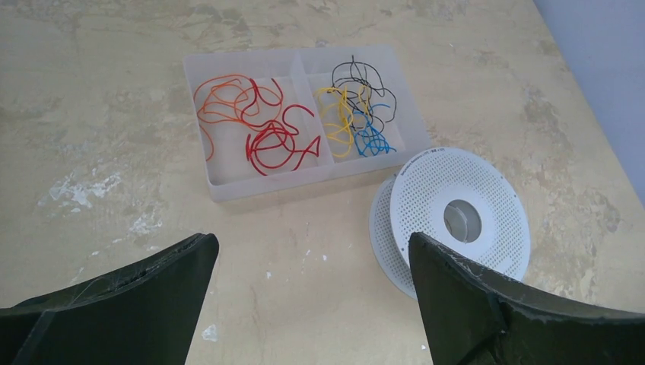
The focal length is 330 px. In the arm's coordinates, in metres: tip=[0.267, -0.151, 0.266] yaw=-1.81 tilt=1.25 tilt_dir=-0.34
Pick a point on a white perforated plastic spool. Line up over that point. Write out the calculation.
White perforated plastic spool: at (446, 175)
Going straight down, the gripper lands at: (259, 291)
Gap right in the image ≈ 0.218 m
Gap up in the image ≈ 0.141 m
Image right, in the arm's axes = (cos(yaw), sin(yaw)) = (cos(-1.81), sin(-1.81)) = (-0.237, -0.972)
Image up, in the arm's axes = (-sin(yaw), cos(yaw)) = (0.972, -0.237)
Move = gap right * image right + gap up * image up = 0.218 * (-0.237, -0.972) + 0.141 * (0.972, -0.237) = (0.085, -0.245) m
New position = tip + move = (0.267, -0.151) + (0.085, -0.245) = (0.352, -0.396) m
Distance to move = sqrt(0.085^2 + (-0.245)^2) = 0.259 m
Lined up before the move (within 0.02 m)? 0.259 >= 0.02, so no
